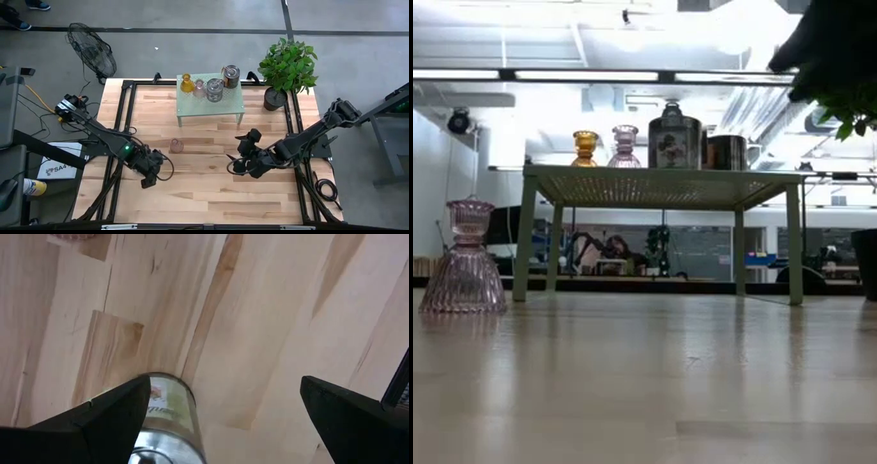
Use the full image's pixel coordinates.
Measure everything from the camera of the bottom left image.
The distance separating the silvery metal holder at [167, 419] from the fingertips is 2 inches.
